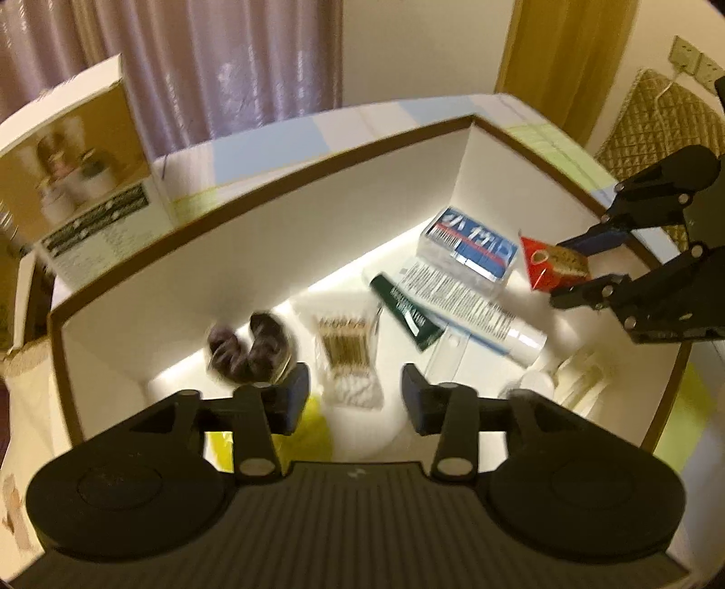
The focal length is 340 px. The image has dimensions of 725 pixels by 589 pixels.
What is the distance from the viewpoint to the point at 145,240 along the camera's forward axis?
268 millimetres

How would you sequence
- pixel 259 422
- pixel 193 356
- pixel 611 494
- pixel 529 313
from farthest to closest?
1. pixel 529 313
2. pixel 193 356
3. pixel 259 422
4. pixel 611 494

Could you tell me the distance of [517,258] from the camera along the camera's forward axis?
291mm

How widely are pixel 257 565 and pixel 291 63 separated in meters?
1.41

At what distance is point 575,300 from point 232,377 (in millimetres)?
224

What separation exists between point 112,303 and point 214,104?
1.27m

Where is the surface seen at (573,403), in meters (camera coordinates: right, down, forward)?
(0.160, 0.085, 0.201)

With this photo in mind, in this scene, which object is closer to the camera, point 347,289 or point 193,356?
point 193,356

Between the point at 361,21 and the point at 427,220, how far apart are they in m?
0.96

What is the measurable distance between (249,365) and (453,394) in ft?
0.49

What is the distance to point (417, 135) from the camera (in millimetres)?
226

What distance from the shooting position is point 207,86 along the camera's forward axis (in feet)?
3.39

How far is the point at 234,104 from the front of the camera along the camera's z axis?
1141mm

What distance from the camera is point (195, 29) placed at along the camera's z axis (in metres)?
0.82

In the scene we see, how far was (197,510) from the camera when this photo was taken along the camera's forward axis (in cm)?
4.4

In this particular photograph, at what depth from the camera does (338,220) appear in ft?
0.79

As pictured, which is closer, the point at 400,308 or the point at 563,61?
the point at 400,308

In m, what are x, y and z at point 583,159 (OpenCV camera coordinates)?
(0.378, -0.214, 0.439)

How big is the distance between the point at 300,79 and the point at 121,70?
119.6cm

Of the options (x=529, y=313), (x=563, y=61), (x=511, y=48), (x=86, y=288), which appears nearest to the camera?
(x=86, y=288)

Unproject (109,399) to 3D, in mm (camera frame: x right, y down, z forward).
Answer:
(-149, 68, 156)

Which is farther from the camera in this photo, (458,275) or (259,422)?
(458,275)

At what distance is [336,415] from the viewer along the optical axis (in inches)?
8.82
